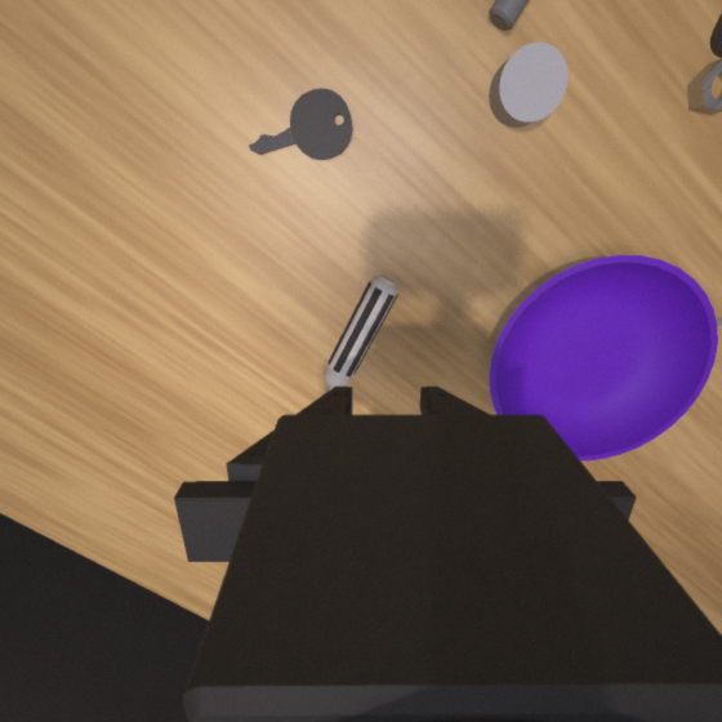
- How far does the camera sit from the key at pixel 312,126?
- 16.8 centimeters
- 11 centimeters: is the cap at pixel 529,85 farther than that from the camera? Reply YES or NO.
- YES
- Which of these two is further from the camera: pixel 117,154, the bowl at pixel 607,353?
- the bowl at pixel 607,353
